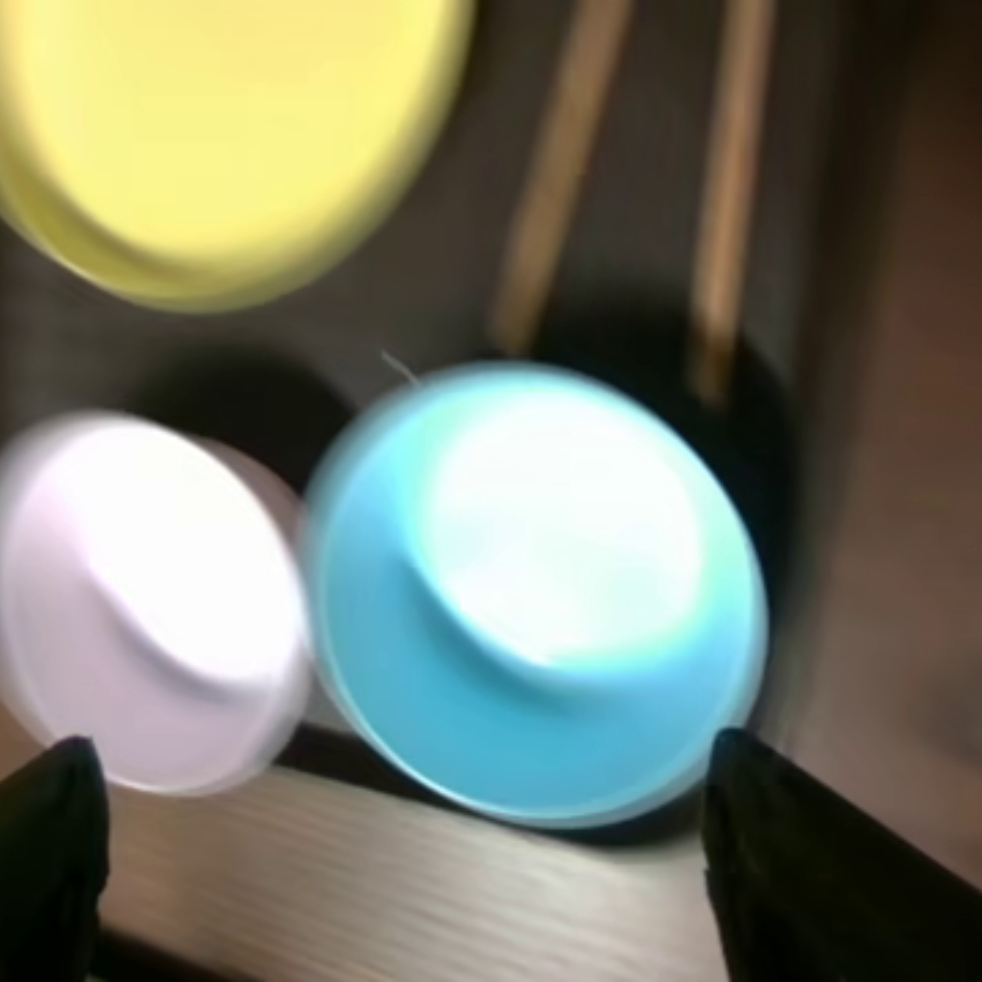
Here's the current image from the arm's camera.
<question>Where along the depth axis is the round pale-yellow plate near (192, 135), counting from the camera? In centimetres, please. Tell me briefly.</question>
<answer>I'd say 29cm.</answer>
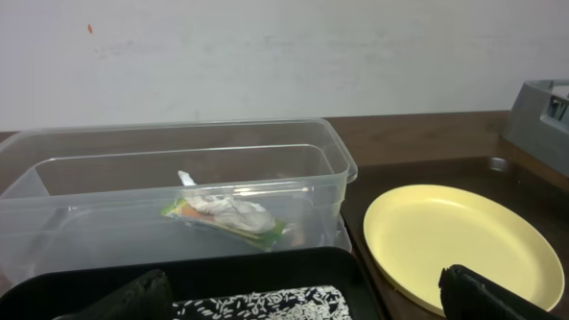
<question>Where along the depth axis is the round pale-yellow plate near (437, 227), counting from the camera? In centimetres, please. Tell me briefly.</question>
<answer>I'd say 35cm.</answer>
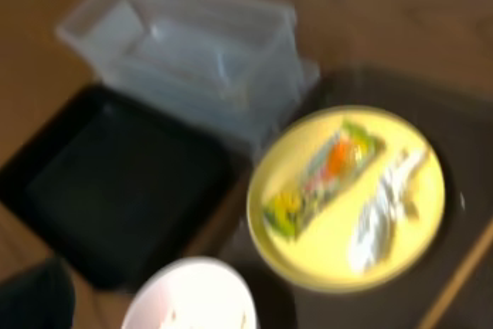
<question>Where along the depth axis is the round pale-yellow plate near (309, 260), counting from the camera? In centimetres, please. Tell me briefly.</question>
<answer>I'd say 42cm.</answer>
